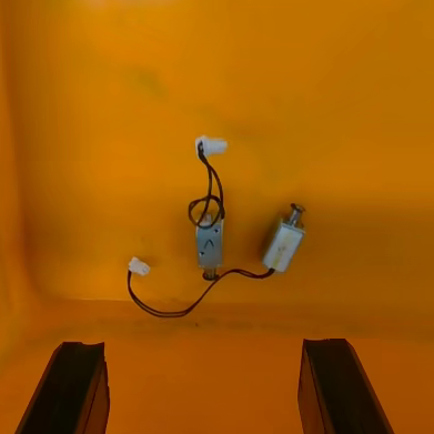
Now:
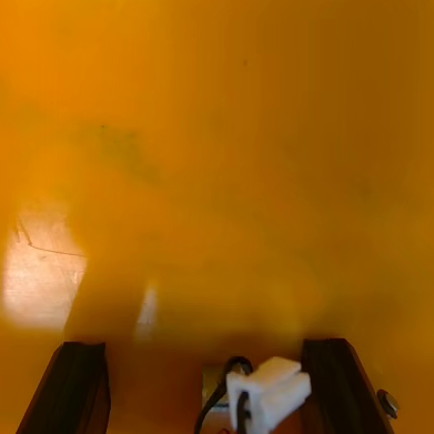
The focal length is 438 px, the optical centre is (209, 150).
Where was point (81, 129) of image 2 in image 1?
[129, 72]
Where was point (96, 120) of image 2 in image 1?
[136, 67]
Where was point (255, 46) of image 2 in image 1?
[209, 24]
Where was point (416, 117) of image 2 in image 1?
[291, 53]
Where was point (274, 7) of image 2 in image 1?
[215, 5]
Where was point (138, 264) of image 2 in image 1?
[160, 146]
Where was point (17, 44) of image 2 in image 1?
[97, 32]
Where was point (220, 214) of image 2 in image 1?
[201, 113]
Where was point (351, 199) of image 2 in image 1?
[267, 99]
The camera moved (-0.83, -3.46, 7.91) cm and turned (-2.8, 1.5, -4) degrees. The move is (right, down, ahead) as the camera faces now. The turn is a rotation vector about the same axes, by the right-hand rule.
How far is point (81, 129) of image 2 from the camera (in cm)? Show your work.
In image 1: (129, 72)
Lens distortion: small
Without the rotation = (129, 72) rotated by (2.8, -1.5, 4) degrees = (123, 43)
Parallax in y = 43 - 129 = -86 px
Pixels from centre = 43 - 150 = -107 px
Depth = (focal length * move down - pixels from centre * move ahead) / parallax = (438 * (-3.46) - (-107) * 7.91) / (-86) = (-1515.48 - (-846.37)) / (-86) = -669.11 / (-86) = 7.8 cm
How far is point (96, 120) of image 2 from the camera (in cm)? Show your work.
In image 1: (136, 67)
Lens distortion: small
Without the rotation = (136, 67) rotated by (2.8, -1.5, 4) degrees = (130, 39)
Parallax in y = 39 - 120 = -81 px
Pixels from centre = 39 - 150 = -111 px
Depth = (focal length * move down - pixels from centre * move ahead) / parallax = (438 * (-3.46) - (-111) * 7.91) / (-81) = (-1515.48 - (-878.01)) / (-81) = -637.47 / (-81) = 7.9 cm
